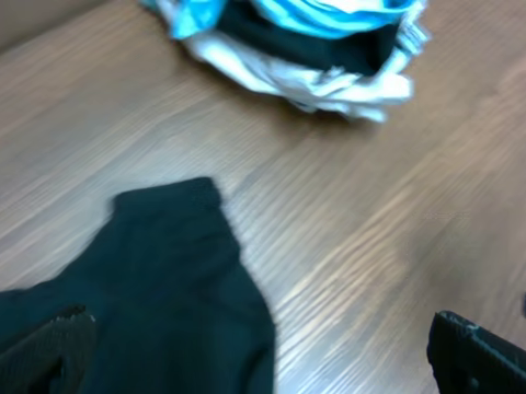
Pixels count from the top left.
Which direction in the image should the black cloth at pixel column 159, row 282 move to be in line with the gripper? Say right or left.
right
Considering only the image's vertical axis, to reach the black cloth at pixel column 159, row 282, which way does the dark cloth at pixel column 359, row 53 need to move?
down
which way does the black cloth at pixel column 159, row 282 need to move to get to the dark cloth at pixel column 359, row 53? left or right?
right
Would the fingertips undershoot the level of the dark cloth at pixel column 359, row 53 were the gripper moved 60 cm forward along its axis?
No.
